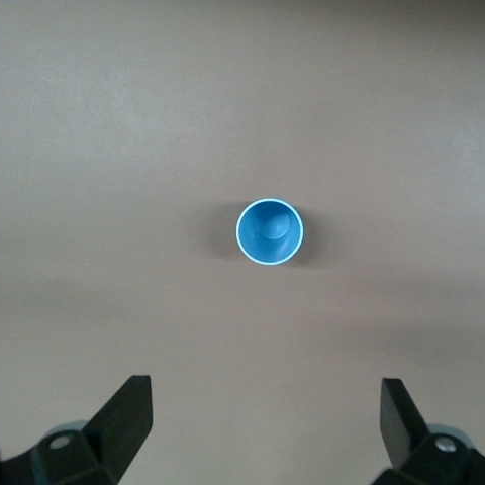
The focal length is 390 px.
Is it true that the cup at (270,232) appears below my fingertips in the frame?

No.

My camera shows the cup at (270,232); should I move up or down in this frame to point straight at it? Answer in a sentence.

Per the wrist feed, pointing the jaws at the cup at (270,232) needs a move up.

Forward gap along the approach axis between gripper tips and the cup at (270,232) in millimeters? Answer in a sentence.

The forward distance from the fingertips along the approach axis to the cup at (270,232) is 406 millimeters.

